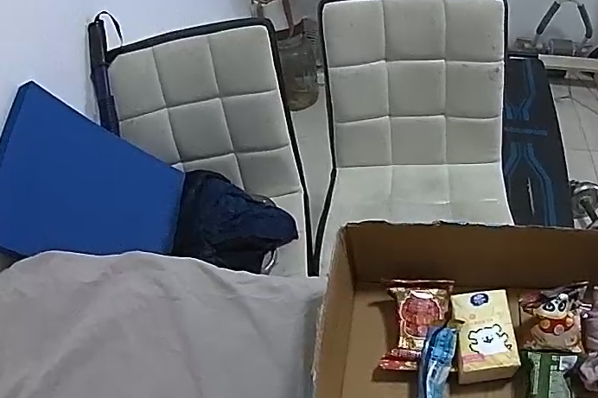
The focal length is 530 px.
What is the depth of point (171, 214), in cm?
103.2
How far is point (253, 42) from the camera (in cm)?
95.8
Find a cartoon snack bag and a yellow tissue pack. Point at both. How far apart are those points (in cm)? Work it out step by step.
Cartoon snack bag: at (553, 320), depth ~ 53.4 cm
Yellow tissue pack: at (484, 346), depth ~ 53.8 cm
Difference in the image plane ~ 7.9 cm
Depth difference = 53.8 - 53.4 = 0.4 cm
Straight-line distance = sqrt(difference in the image plane**2 + depth difference**2) = sqrt(7.9**2 + 0.4**2) = 7.9 cm
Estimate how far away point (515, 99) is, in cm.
173.8
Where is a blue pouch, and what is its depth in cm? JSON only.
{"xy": [432, 394], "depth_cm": 52.5}
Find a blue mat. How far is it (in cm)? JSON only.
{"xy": [72, 176], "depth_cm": 81.0}
